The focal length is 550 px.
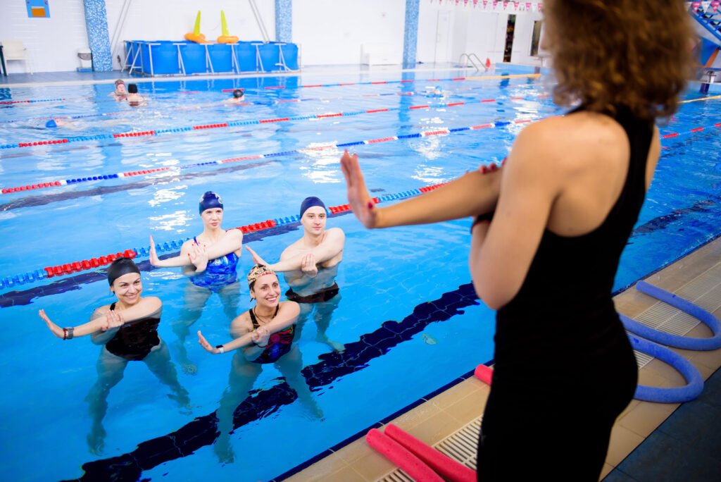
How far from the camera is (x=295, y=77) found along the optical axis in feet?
59.7

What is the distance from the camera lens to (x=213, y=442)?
292 cm

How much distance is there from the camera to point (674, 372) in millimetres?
2859

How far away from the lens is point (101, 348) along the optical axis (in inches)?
135

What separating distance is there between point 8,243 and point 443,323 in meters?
4.18

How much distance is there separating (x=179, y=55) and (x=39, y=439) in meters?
15.9

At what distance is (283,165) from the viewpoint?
8039 millimetres

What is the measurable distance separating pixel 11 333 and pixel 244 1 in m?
18.2

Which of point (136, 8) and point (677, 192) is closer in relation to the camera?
point (677, 192)

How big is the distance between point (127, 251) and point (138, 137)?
5.25 m

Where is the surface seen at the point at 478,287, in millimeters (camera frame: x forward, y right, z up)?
(1024, 218, -87)

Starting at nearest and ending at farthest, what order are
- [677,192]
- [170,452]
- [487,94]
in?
1. [170,452]
2. [677,192]
3. [487,94]

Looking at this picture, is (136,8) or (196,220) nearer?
(196,220)

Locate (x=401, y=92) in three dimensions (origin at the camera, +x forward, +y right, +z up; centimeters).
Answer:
(1564, 116, 418)

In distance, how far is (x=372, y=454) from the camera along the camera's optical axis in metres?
2.30

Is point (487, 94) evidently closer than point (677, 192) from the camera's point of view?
No

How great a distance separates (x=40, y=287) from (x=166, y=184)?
9.02 ft

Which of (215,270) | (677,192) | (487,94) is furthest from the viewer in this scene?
(487,94)

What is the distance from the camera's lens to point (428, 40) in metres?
26.2

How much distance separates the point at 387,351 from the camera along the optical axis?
3758 millimetres

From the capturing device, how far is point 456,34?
1064 inches

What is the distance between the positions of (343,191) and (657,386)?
15.6 ft

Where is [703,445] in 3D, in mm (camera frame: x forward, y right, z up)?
(2271, 1405, -839)
